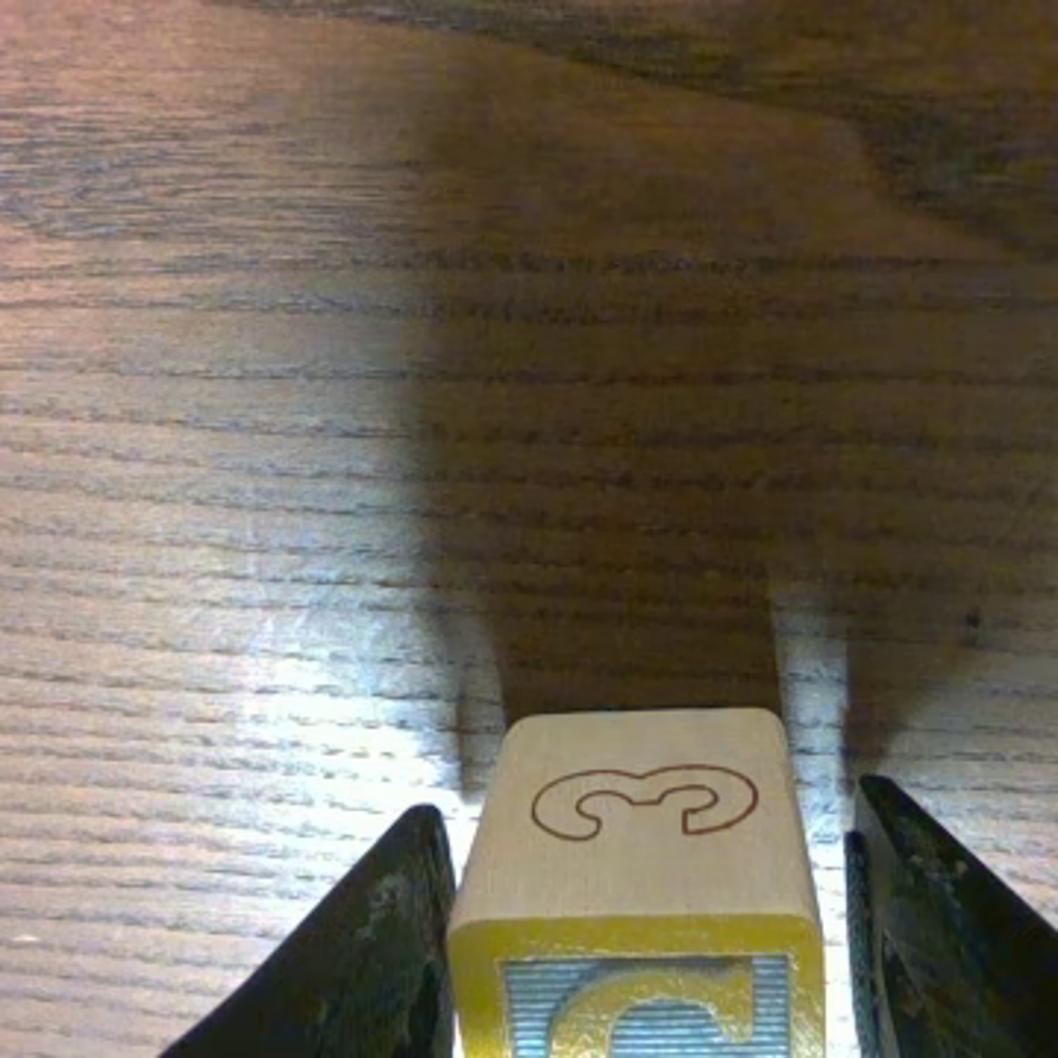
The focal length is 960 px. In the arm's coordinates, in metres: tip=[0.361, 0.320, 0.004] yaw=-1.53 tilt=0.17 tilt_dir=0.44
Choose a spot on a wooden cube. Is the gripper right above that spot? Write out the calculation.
Wooden cube: pixel (636, 853)
Spot straight below the gripper: (623, 874)
Gap right in the picture ≈ 0.002 m
Gap up in the picture ≈ 0.012 m
Picture right, in the arm's axes = (cos(yaw), sin(yaw)) = (cos(-1.53), sin(-1.53)) = (0.041, -0.999)
Picture up, in the arm's axes = (-sin(yaw), cos(yaw)) = (0.999, 0.041)
Move = gap right × picture right + gap up × picture up = 0.002 × (0.041, -0.999) + 0.012 × (0.999, 0.041) = (0.012, -0.002) m
Goal = tip + move = (0.361, 0.320) + (0.012, -0.002) = (0.373, 0.318) m
Length of the move = √(0.012² + (-0.002)²) = 0.012 m
Lined up (within 0.02 m)? 0.012 < 0.02, so yes
